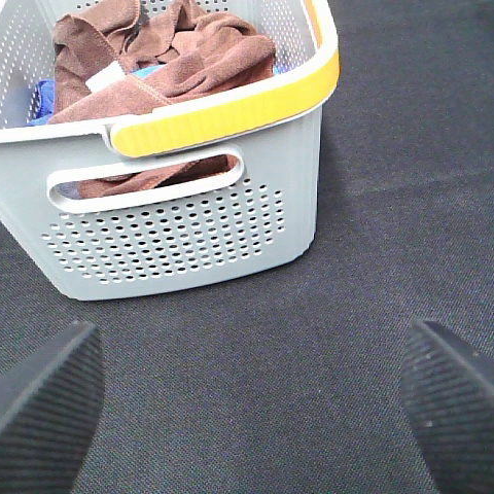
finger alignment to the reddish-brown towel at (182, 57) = 6cm left and 5cm up
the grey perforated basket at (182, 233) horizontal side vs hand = Left
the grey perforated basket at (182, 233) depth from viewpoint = 37cm
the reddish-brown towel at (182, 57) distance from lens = 45cm
